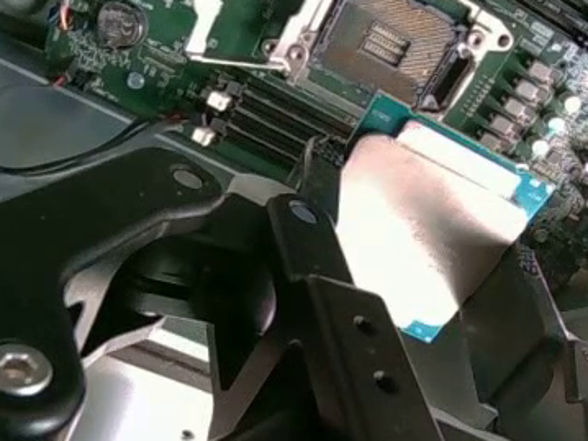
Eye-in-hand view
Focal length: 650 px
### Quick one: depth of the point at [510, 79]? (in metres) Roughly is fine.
0.31 metres

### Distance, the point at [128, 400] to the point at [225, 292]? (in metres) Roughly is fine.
0.35 metres

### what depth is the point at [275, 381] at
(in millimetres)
93 millimetres

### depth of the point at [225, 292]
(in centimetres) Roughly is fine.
11 centimetres

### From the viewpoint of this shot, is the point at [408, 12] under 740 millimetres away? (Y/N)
Y

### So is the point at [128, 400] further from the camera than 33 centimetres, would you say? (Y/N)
Y

